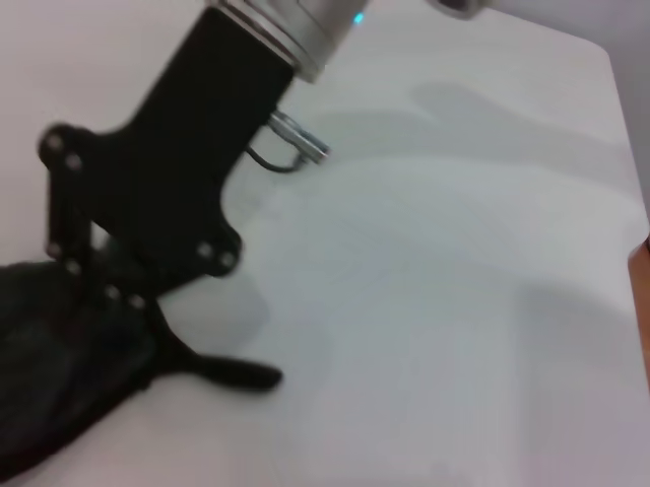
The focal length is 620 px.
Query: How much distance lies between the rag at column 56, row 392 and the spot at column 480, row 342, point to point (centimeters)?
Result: 22.5cm
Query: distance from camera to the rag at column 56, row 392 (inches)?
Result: 9.8in
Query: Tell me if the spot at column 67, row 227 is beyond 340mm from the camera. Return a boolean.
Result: False
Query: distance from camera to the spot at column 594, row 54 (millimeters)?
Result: 758mm
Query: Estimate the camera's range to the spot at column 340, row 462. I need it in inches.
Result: 11.1in
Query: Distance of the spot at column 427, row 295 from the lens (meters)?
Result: 0.375m
